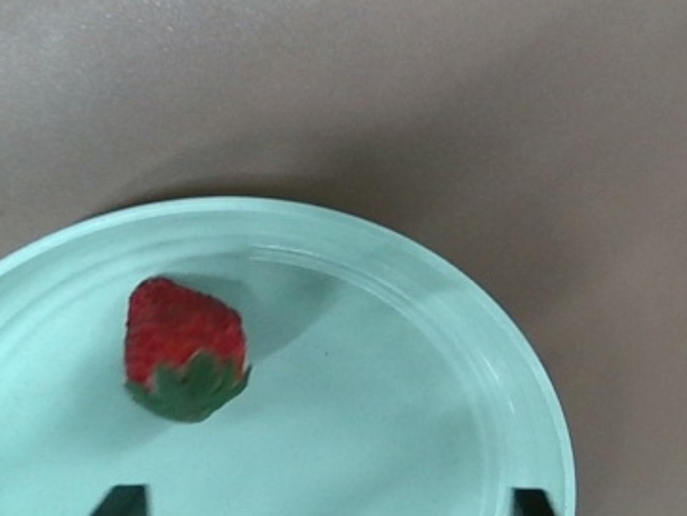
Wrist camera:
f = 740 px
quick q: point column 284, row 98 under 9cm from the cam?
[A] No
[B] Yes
[A]
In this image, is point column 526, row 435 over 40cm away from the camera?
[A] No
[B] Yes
[A]
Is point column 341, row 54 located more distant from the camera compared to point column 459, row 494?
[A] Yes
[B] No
[B]
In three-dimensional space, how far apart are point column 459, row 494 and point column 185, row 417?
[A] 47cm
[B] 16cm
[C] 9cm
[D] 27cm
[C]
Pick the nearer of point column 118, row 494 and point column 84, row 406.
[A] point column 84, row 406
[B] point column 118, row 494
[B]
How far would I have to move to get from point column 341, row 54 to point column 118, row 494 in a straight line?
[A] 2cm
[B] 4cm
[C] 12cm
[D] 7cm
[C]
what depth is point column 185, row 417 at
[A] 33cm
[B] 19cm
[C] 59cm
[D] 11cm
[B]
